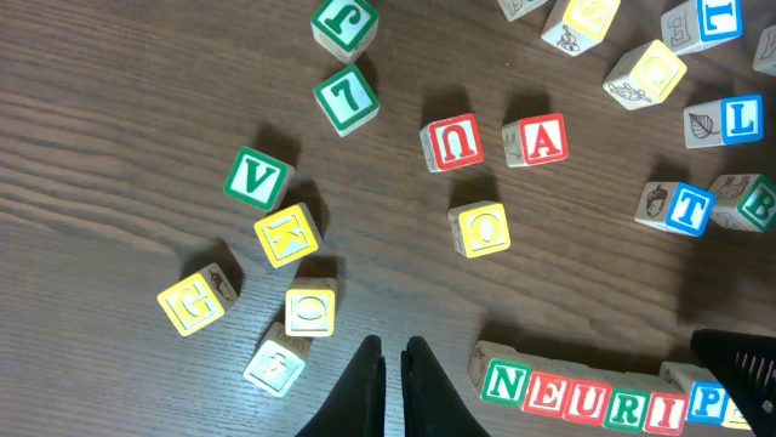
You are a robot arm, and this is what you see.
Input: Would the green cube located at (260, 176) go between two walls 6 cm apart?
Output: Yes
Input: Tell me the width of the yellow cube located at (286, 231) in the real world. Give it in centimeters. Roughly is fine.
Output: 3
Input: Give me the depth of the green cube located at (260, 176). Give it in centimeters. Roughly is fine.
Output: 23
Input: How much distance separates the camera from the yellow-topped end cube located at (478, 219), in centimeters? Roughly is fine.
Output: 25
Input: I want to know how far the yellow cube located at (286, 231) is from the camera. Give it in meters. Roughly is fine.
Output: 0.24
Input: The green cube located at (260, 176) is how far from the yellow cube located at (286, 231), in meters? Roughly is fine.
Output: 0.04
